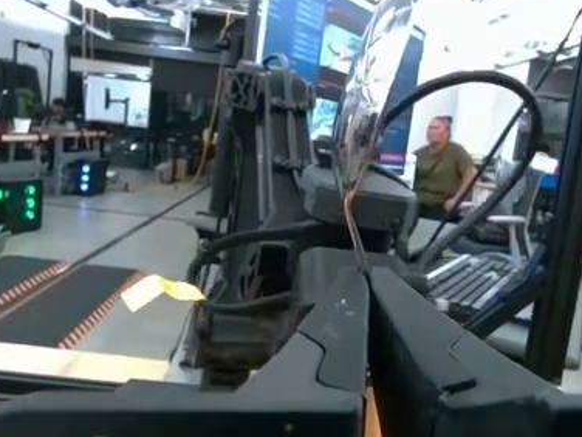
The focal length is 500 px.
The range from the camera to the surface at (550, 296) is 21.0 in.
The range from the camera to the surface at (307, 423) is 1.4 in.
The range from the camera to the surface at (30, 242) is 161.4 in.
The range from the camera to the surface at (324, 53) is 41.0 in.
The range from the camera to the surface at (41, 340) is 97.3 in.
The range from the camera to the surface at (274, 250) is 12.4 in.
